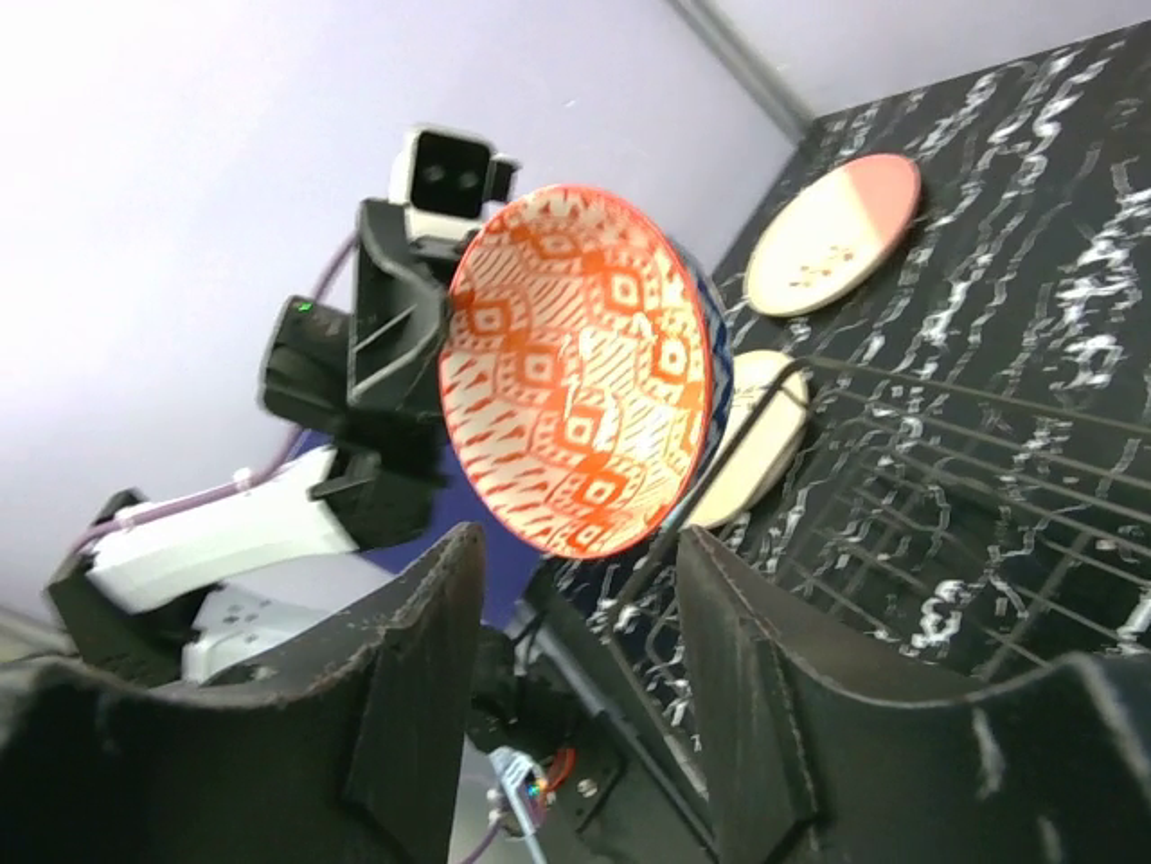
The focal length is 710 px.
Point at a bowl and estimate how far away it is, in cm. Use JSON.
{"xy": [578, 377], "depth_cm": 23.6}
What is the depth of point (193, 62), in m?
0.699
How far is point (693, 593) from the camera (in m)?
0.122
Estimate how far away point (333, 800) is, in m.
0.063
